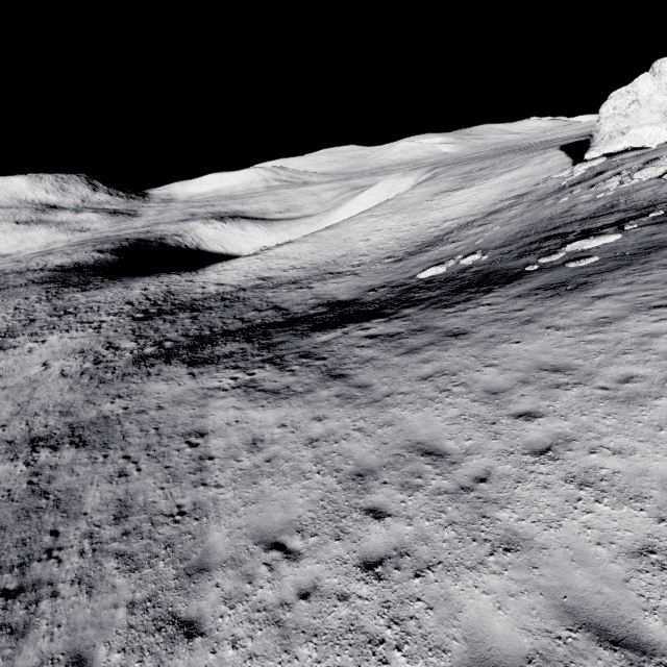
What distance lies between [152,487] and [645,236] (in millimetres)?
21490

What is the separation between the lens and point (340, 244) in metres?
46.7

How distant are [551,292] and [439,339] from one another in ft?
15.0

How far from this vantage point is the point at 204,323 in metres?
28.8

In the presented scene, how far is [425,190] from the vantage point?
178 feet

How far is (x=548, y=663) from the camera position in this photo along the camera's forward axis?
4.46 meters

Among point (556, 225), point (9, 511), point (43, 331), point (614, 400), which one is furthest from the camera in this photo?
point (43, 331)

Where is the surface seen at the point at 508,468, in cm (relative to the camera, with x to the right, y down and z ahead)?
(367, 284, 702)

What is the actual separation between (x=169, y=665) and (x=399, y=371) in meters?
9.11

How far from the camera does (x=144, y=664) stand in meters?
6.12

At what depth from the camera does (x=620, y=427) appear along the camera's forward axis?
6.82 meters

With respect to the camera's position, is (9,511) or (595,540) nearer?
(595,540)

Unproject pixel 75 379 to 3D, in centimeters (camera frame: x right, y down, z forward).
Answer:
(-1709, 307, 2209)

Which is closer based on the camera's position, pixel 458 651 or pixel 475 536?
pixel 458 651

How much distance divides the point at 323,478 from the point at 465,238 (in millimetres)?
26745

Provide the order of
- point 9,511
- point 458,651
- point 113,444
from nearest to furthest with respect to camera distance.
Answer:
point 458,651 < point 9,511 < point 113,444

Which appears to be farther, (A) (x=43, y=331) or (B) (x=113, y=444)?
(A) (x=43, y=331)

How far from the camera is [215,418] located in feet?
44.1

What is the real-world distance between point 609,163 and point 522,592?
1499 inches

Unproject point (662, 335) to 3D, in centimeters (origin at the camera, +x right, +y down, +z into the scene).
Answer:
(839, 4, 851)

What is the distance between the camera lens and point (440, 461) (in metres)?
7.81

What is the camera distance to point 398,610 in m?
5.54

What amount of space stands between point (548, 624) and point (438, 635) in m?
1.58
